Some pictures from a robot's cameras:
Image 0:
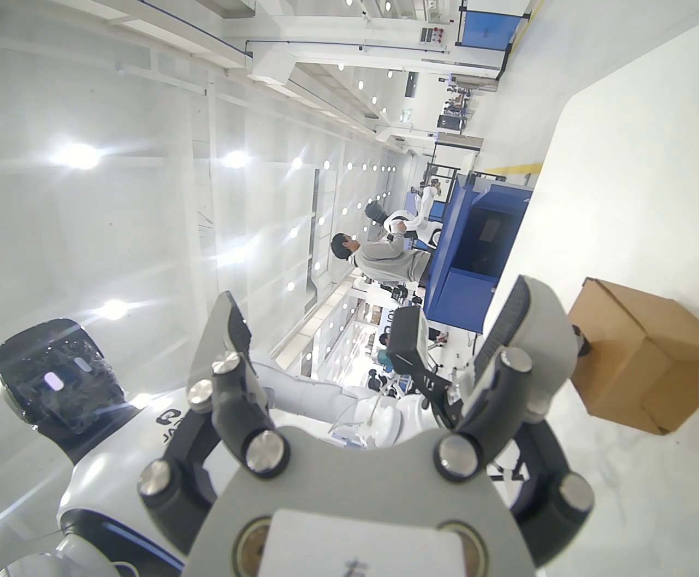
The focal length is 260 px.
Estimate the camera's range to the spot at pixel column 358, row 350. 5.81 meters
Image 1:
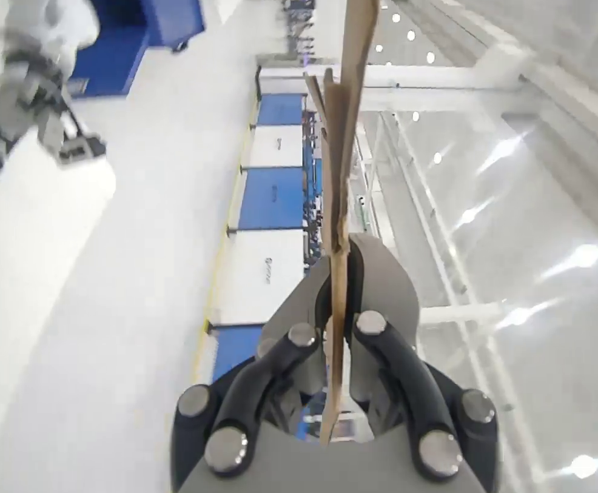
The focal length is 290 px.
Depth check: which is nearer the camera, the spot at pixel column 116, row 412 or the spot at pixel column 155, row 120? The spot at pixel column 116, row 412
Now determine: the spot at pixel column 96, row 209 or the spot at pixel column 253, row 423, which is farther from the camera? The spot at pixel column 96, row 209
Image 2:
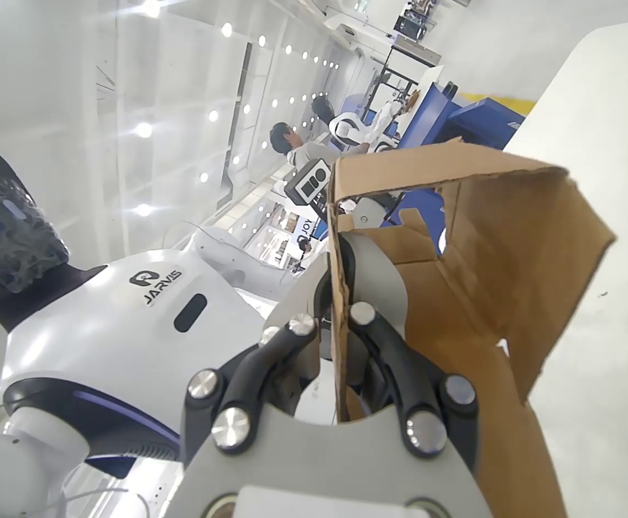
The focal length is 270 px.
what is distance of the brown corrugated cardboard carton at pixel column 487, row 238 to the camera 0.14 meters
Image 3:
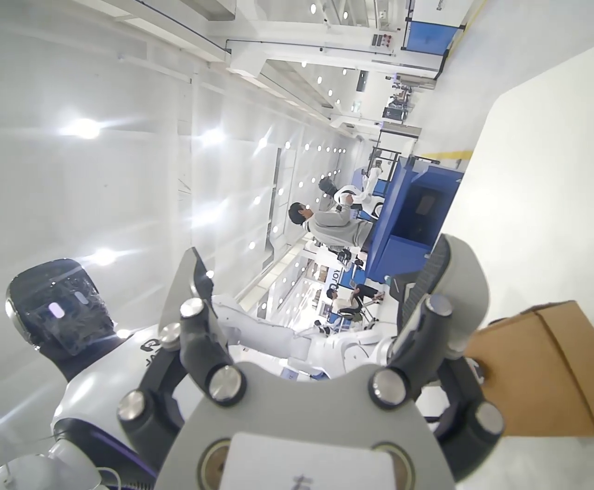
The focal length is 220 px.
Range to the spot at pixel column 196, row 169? 4.06 meters
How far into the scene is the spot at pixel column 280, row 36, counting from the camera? 4.00 meters
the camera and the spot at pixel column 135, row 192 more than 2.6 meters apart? Yes
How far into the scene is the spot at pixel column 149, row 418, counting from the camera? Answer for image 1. 2.31 meters
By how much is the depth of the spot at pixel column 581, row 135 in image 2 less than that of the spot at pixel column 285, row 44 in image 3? 3.66 meters
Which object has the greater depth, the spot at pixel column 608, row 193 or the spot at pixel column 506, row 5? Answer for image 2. The spot at pixel column 506, row 5
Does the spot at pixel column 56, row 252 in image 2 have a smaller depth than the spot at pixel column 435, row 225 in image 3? Yes
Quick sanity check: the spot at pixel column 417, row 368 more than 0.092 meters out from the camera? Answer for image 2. No
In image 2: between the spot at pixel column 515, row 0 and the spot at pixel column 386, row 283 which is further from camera The spot at pixel column 515, row 0
